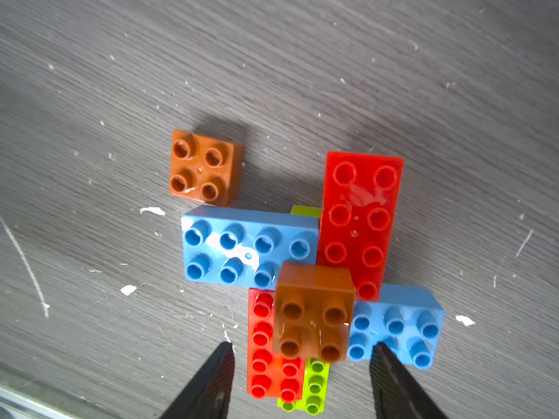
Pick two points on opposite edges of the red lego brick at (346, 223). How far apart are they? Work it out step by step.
Physical size ≈ 3.0 cm
Opposite edges: (320, 220), (391, 230)
Apparent size = √((391 - 320)² + (230 - 220)²) = 72 px
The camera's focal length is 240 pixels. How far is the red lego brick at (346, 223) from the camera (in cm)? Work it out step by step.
Depth = focal length × physical size / apparent size = 240 × 3.0 / 72 = 10.0 cm
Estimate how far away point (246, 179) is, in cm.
14.2
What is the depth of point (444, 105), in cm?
12.4
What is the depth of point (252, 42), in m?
0.123
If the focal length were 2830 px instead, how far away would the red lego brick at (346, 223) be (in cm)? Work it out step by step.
Depth = focal length × physical size / apparent size = 2830 × 3.0 / 72 = 117.9 cm
